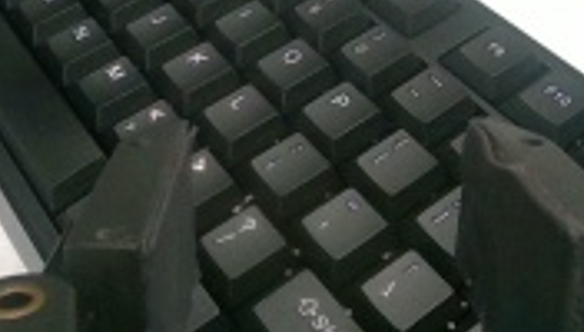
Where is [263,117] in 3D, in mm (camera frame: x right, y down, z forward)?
(-7, -11, 166)

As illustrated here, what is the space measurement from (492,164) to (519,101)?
8.2cm

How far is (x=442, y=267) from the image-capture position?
0.146 meters

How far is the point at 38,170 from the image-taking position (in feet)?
0.535

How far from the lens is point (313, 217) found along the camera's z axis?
5.91 inches

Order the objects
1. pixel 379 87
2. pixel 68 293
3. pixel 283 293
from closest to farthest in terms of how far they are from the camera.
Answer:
pixel 68 293
pixel 283 293
pixel 379 87

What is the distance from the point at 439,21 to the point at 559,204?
11.8 cm

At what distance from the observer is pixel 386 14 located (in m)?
0.189

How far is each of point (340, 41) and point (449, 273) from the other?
0.226 feet

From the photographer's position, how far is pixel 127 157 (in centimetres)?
9.1

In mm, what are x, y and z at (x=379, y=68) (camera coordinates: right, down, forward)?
(21, -24, 174)

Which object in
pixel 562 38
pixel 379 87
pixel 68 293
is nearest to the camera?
pixel 68 293

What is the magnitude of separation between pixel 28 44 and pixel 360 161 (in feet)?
0.322

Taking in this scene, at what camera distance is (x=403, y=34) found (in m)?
0.186

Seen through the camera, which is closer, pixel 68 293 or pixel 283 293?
pixel 68 293

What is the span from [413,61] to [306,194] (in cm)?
4.7

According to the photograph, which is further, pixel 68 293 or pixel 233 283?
pixel 233 283

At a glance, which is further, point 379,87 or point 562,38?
point 562,38

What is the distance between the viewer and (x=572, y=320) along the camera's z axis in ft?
0.243

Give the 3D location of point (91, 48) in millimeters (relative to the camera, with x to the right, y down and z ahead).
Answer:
(-52, -30, 183)

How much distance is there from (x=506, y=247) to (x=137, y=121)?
0.338 ft

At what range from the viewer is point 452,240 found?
147mm

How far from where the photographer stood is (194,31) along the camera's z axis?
18.7 cm
